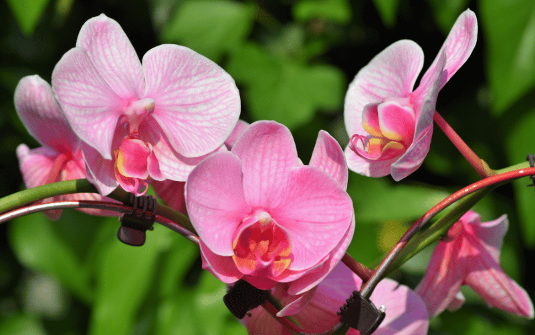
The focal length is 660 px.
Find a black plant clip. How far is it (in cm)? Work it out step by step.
Location: (137, 220)
Edges: (127, 244), (147, 195)
Size in pixels = √((147 − 127)² + (244 − 195)²) = 53 px
Real size ≈ 2.3 cm
Depth = focal length × real size ÷ size in pixels = 660 × 2.3 ÷ 53 = 28.6 cm
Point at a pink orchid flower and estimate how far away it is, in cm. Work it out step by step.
Location: (142, 106)
Edges: (53, 70), (223, 140)
Size in pixels = √((223 − 53)² + (140 − 70)²) = 184 px
Real size ≈ 8.2 cm
Depth = focal length × real size ÷ size in pixels = 660 × 8.2 ÷ 184 = 29.4 cm
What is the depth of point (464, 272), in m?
0.34
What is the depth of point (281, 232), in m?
0.29
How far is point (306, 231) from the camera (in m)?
0.29
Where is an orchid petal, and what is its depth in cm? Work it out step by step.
Location: (87, 100)
Edges: (67, 51), (111, 157)
Size in pixels = √((111 − 67)² + (157 − 51)²) = 115 px
Real size ≈ 4.8 cm
Depth = focal length × real size ÷ size in pixels = 660 × 4.8 ÷ 115 = 27.5 cm
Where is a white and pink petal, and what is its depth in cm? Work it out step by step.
Location: (190, 99)
Edges: (159, 45), (218, 146)
Size in pixels = √((218 − 159)² + (146 − 45)²) = 117 px
Real size ≈ 5.3 cm
Depth = focal length × real size ÷ size in pixels = 660 × 5.3 ÷ 117 = 29.9 cm
